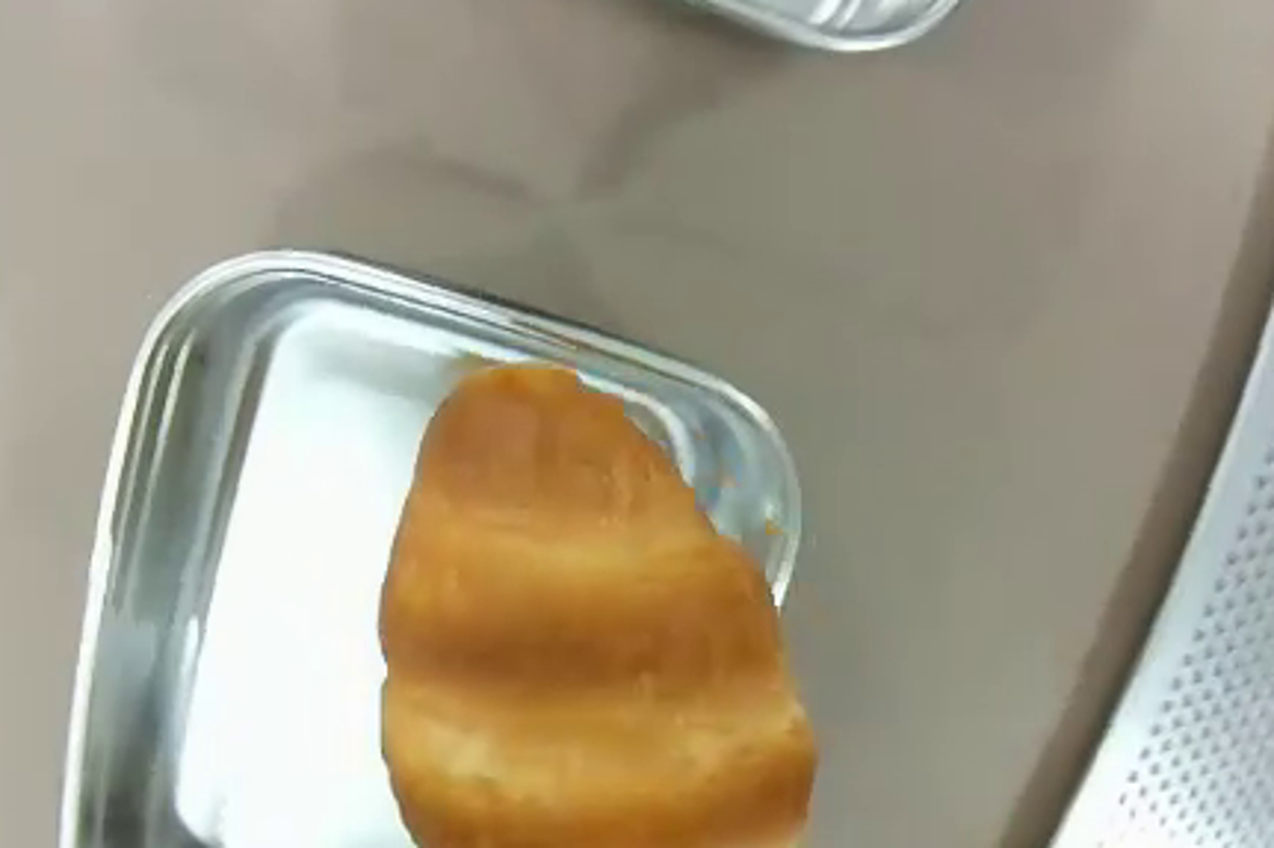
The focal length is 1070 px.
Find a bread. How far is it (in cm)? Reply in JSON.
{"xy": [595, 725], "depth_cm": 10.6}
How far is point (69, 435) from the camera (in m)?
0.231
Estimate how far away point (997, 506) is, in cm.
26.5
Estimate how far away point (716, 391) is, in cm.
19.2
